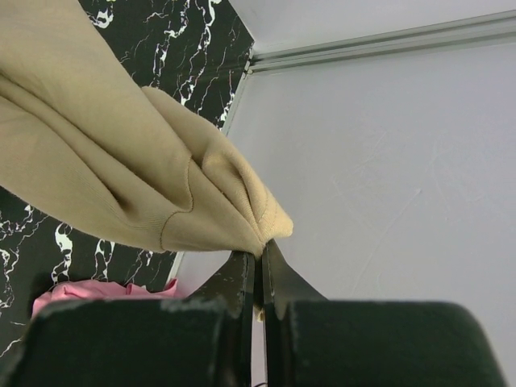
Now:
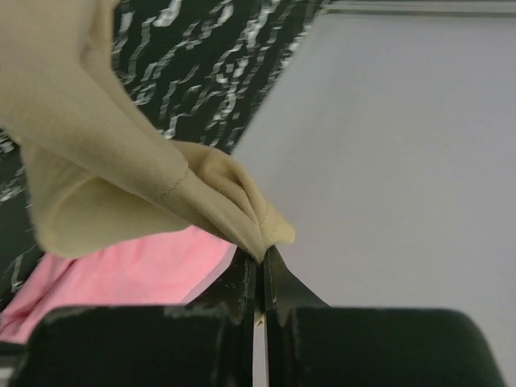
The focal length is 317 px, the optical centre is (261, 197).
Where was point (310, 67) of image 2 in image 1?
[247, 127]
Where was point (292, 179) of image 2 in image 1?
hidden
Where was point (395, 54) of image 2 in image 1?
[317, 101]
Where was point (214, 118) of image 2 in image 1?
hidden
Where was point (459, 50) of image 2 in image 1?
[370, 88]
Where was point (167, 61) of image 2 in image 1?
hidden
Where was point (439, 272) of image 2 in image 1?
hidden
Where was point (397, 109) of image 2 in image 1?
[327, 154]
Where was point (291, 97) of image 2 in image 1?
hidden
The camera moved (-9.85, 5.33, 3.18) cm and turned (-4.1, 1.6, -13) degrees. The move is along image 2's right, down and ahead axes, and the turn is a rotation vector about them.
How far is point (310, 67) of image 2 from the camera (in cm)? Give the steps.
In image 1: (247, 127)
Lens distortion: small
Corrected for the turn = (247, 127) rotated by (4.1, -1.6, 13) degrees = (257, 100)
Shift in x = 257 − 310 = -53 px
Pixels from centre = 257 − 261 = -4 px
Depth = (focal length × move right − pixels from centre × move ahead) ÷ shift = (317 × (-9.85) − (-4) × 3.18) ÷ (-53) = (-3122.45 − (-12.72)) ÷ (-53) = -3109.73 ÷ (-53) = 58.7 cm
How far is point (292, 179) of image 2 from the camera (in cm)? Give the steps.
In image 1: hidden, so can't triangulate
Estimated depth ≈ 50.4 cm
